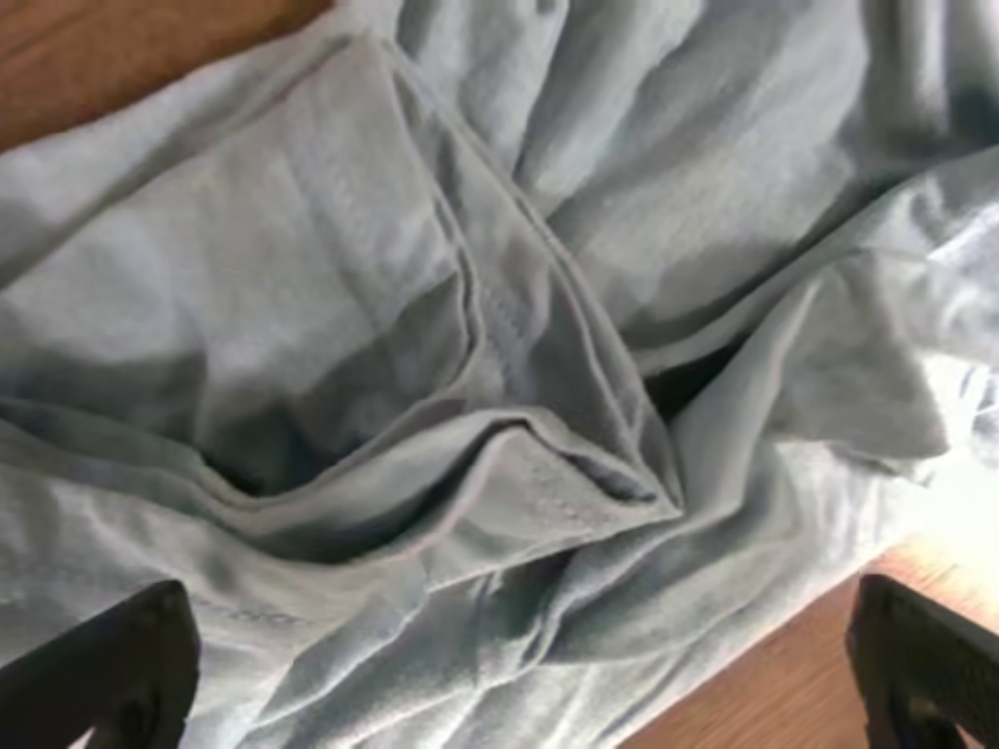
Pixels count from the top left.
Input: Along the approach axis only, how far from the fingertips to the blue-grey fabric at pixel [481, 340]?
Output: 2.3 inches.
